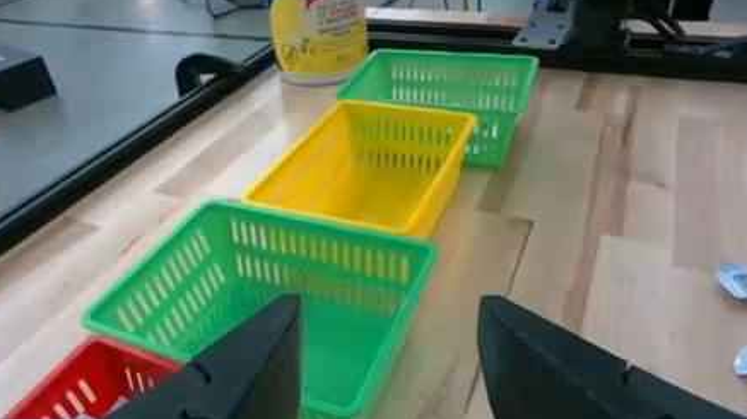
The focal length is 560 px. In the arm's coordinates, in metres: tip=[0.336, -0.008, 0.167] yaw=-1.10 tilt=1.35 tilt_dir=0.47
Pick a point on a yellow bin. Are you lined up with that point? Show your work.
Yellow bin: at (368, 171)
Spot straight below the gripper: below the image
Offset right in the image ≈ 0.008 m
Offset up in the image ≈ 0.324 m
Image right, in the arm's axes = (cos(yaw), sin(yaw)) = (cos(-1.10), sin(-1.10)) = (0.454, -0.891)
Image up, in the arm's axes = (-sin(yaw), cos(yaw)) = (0.891, 0.454)
Move = offset right · image right + offset up · image up = 0.008 · (0.454, -0.891) + 0.324 · (0.891, 0.454) = (0.292, 0.140) m
New position = tip + move = (0.336, -0.008) + (0.292, 0.140) = (0.628, 0.132) m
Length of the move = √(0.292² + 0.140²) = 0.324 m
Lined up (within 0.02 m)? 0.324 ≥ 0.02, so no
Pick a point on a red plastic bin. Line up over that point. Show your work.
Red plastic bin: at (110, 370)
Spot straight below the gripper: below the image
Offset right in the image ≈ -0.124 m
Offset up in the image ≈ 0.101 m
Image right, in the arm's axes = (cos(yaw), sin(yaw)) = (cos(-1.10), sin(-1.10)) = (0.454, -0.891)
Image up, in the arm's axes = (-sin(yaw), cos(yaw)) = (0.891, 0.454)
Move = offset right · image right + offset up · image up = -0.124 · (0.454, -0.891) + 0.101 · (0.891, 0.454) = (0.034, 0.156) m
New position = tip + move = (0.336, -0.008) + (0.034, 0.156) = (0.370, 0.148) m
Length of the move = √(0.034² + 0.156²) = 0.160 m
Lined up to begin with (within 0.02 m)? 0.160 ≥ 0.02, so no
